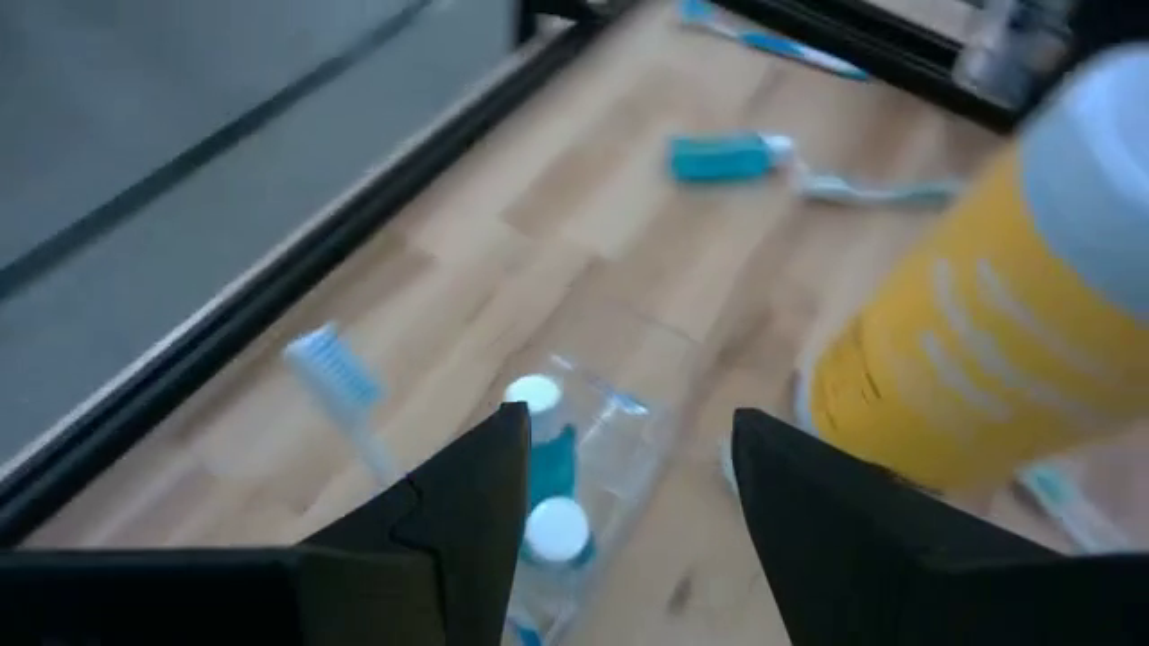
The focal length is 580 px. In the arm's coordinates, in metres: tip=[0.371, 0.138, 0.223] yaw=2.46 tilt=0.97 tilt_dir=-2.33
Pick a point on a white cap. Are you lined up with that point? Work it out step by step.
White cap: at (557, 535)
Going straight down, the gripper lands at: (551, 620)
Error right in the picture ~ -0.005 m
Error up in the picture ~ 0.014 m
Picture right, in the arm's axes = (cos(yaw), sin(yaw)) = (cos(2.46), sin(2.46)) = (-0.777, 0.630)
Picture up, in the arm's axes = (-sin(yaw), cos(yaw)) = (-0.630, -0.777)
Move = error right * picture right + error up * picture up = -0.005 * (-0.777, 0.630) + 0.014 * (-0.630, -0.777) = (-0.005, -0.014) m
Goal = tip + move = (0.371, 0.138) + (-0.005, -0.014) = (0.366, 0.124) m
Distance to move = sqrt((-0.005)**2 + (-0.014)**2) = 0.015 m
Lined up (within 0.02 m)? 0.015 < 0.02, so yes
